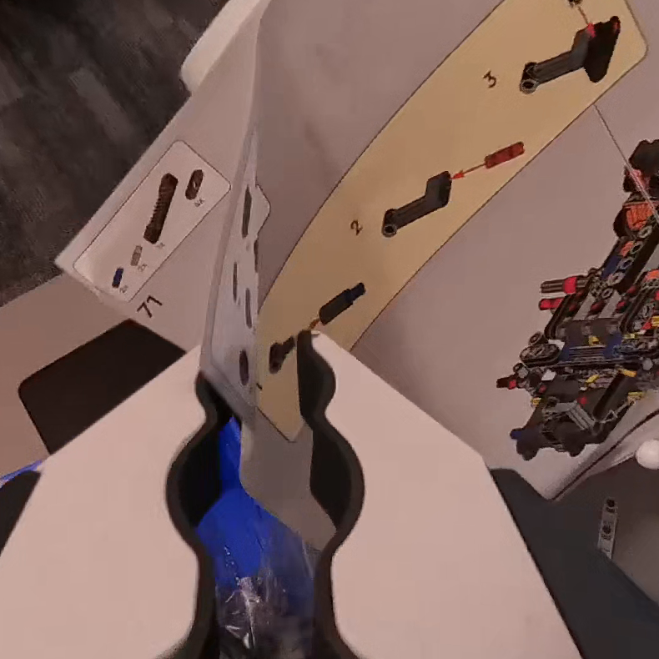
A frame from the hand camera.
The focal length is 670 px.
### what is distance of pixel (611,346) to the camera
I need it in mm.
223

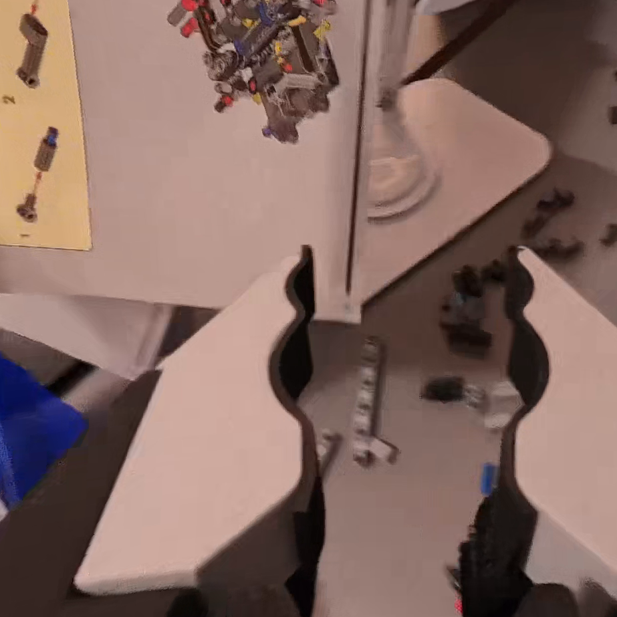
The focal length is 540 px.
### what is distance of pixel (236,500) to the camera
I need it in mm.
73

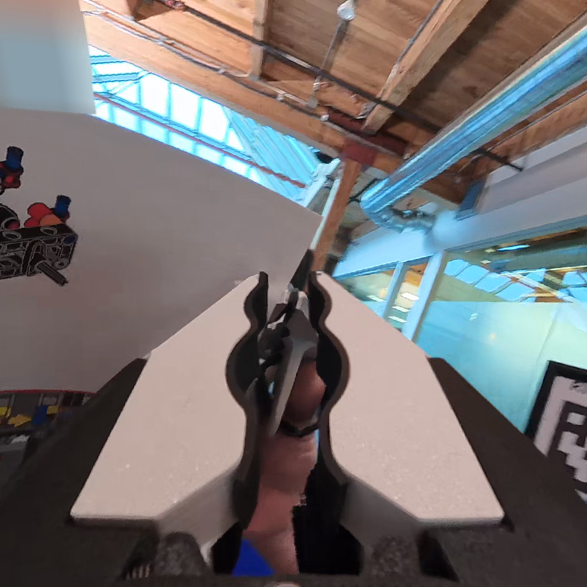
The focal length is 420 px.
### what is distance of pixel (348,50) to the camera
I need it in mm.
3804

